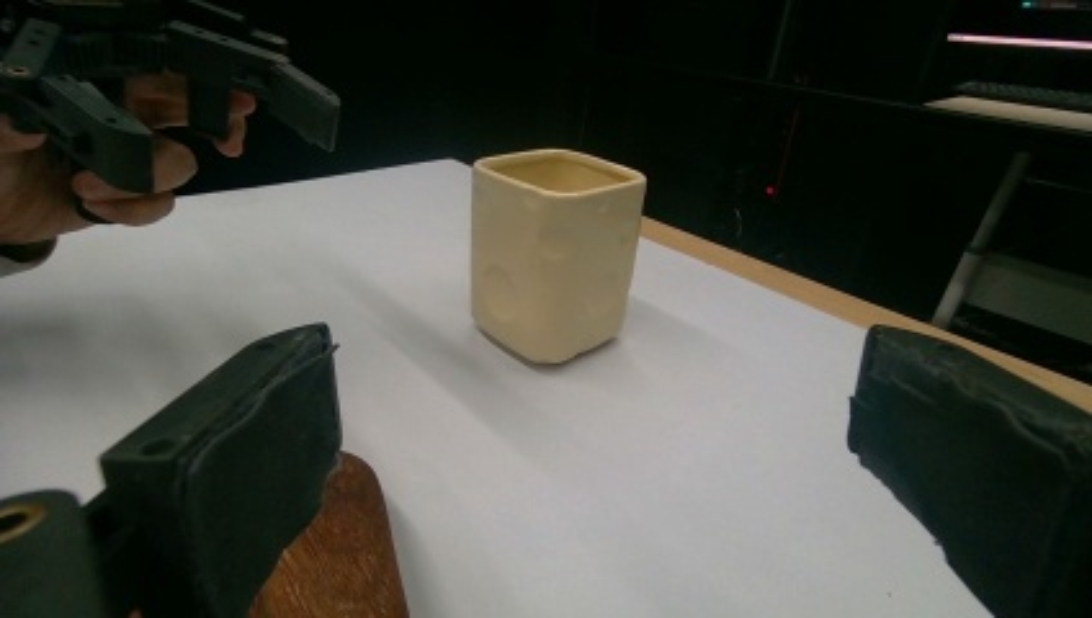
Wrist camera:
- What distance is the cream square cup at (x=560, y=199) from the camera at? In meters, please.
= 0.281
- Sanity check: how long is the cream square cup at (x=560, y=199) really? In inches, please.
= 5.3
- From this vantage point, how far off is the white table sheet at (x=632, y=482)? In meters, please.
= 0.262
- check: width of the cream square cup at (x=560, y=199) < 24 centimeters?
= Yes
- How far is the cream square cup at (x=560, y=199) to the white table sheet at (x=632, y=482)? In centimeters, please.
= 14.2
